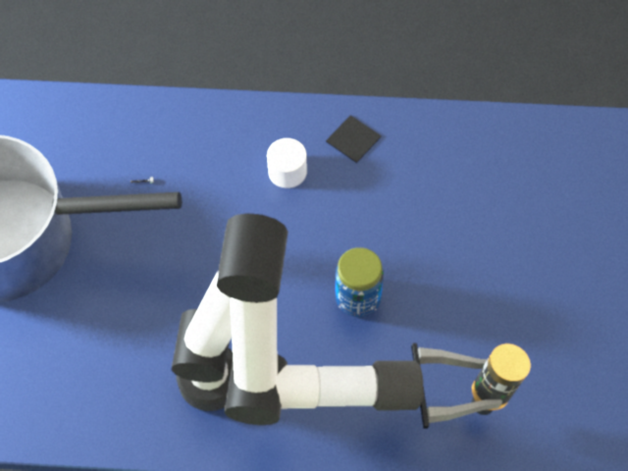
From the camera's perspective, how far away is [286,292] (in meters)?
1.60

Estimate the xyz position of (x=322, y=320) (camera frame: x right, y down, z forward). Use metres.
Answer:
(0.011, 0.115, 1.576)

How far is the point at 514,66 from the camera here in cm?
261.6

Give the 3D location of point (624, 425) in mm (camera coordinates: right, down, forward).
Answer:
(400, 244, 1504)

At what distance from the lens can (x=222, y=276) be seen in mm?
1165

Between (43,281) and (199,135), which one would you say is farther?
(199,135)

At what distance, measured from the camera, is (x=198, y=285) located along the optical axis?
160.3cm

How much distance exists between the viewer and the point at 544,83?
259.3 centimetres

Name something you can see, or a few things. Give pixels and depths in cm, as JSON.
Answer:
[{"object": "tile", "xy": [353, 138], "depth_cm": 170.6}, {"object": "bottle", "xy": [500, 376], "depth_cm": 136.1}]

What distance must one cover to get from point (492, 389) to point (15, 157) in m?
0.73

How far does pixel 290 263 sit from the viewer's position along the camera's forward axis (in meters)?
1.62

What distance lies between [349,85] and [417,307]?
1.10 metres

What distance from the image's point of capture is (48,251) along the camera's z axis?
5.110 feet

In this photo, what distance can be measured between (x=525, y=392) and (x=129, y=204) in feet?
1.87

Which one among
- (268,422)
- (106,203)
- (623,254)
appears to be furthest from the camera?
(623,254)

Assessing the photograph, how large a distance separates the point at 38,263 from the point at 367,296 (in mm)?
439

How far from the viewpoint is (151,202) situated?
4.942ft

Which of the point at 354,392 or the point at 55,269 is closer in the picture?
the point at 354,392
